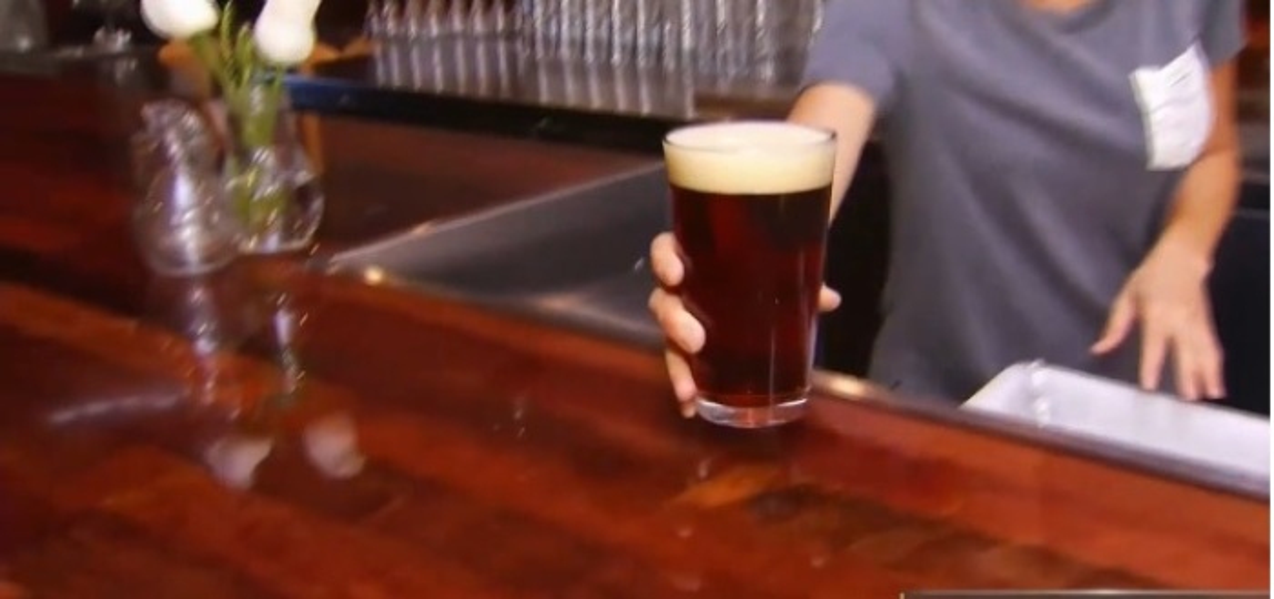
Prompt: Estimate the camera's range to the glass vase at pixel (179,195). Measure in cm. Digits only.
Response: 176.8

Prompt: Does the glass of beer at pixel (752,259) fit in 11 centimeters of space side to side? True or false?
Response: True.

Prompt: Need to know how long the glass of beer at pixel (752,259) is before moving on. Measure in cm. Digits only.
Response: 16.1

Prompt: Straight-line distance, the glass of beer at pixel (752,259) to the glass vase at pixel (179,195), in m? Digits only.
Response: 0.595

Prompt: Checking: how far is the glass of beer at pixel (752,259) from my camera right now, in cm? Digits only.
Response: 131.8

